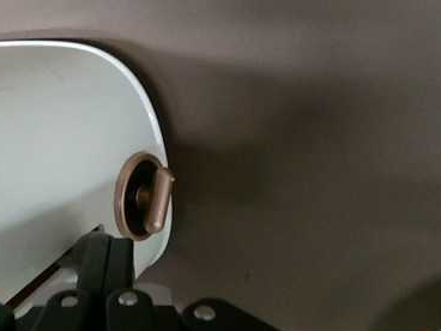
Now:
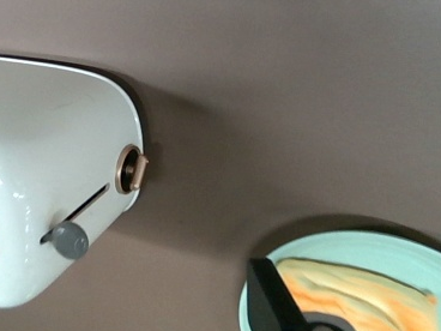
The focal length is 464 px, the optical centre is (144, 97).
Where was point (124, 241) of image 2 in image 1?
hidden
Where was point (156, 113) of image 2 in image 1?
[183, 96]
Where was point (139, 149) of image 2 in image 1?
[158, 159]
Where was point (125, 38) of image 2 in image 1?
out of view
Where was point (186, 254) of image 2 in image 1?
hidden
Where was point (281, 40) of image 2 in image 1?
out of view
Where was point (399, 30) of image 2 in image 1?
out of view
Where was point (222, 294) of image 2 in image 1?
out of view
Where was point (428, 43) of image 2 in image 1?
out of view
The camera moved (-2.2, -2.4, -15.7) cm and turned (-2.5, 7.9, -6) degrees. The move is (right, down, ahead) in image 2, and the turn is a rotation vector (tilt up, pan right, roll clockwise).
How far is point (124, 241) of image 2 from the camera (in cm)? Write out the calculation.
In image 1: hidden, so can't triangulate
Depth by eye ≈ 44.8 cm
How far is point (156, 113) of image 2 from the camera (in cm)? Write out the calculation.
In image 1: (183, 96)
Lens distortion: small
With the camera's turn undone = (183, 96) rotated by (2.5, -7.9, 6) degrees = (120, 76)
Disparity in y = 76 − 113 = -37 px
Pixels from centre = 76 − 97 = -21 px
Depth = (focal length × move down − pixels from centre × move ahead) ÷ disparity = (464 × (-2.4) − (-21) × (-15.7)) ÷ (-37) = (-1113.6 − 329.7) ÷ (-37) = -1443.3 ÷ (-37) = 39.0 cm
